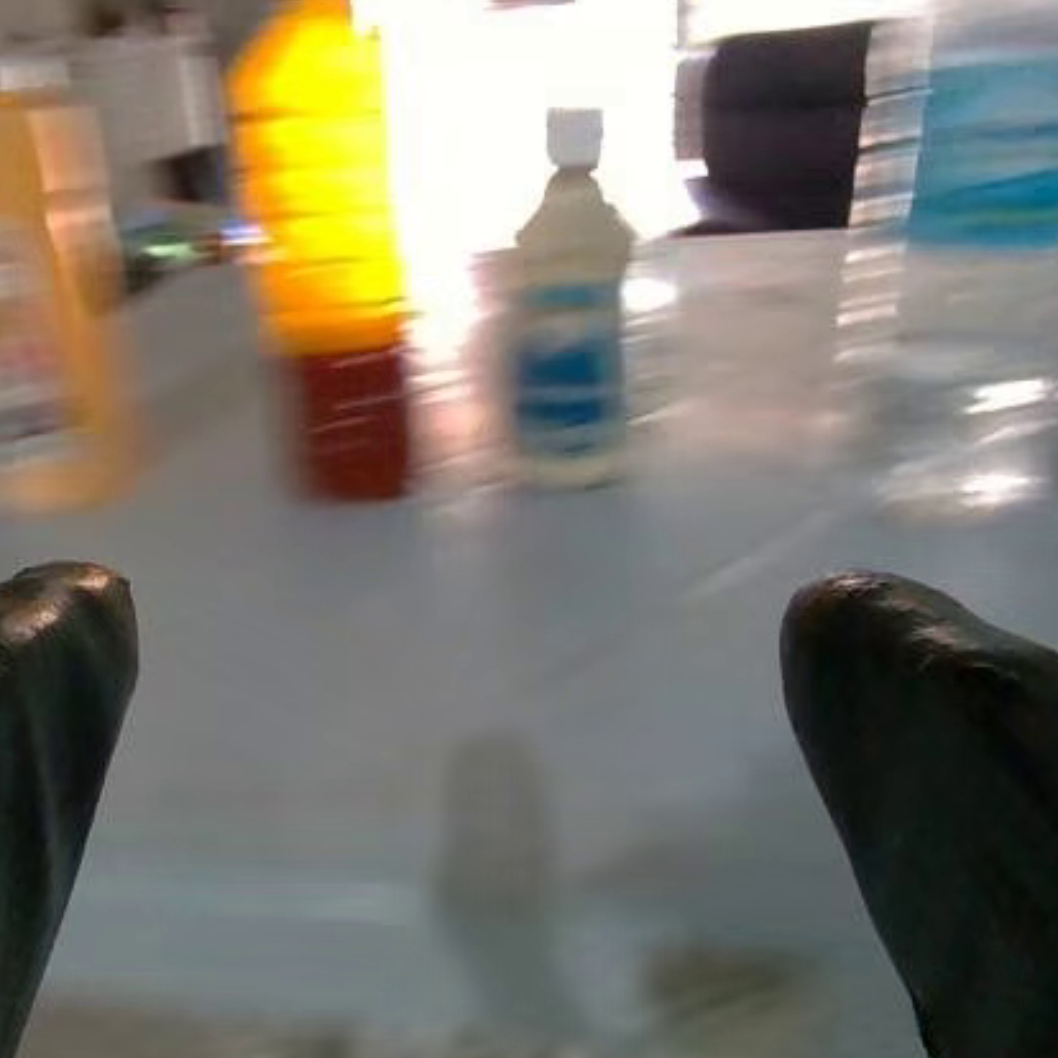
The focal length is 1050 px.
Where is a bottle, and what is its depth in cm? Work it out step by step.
Location: (571, 261)
Edge pixels: (565, 487), (575, 111)
Apparent size = √((575 - 565)² + (487 - 111)²) = 376 px
Physical size ≈ 13.7 cm
Depth = focal length × physical size / apparent size = 1050 × 13.7 / 376 = 38.3 cm
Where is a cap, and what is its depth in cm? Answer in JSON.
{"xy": [571, 129], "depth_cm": 35.8}
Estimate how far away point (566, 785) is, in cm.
24.7
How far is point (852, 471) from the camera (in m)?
0.389
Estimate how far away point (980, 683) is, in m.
0.072
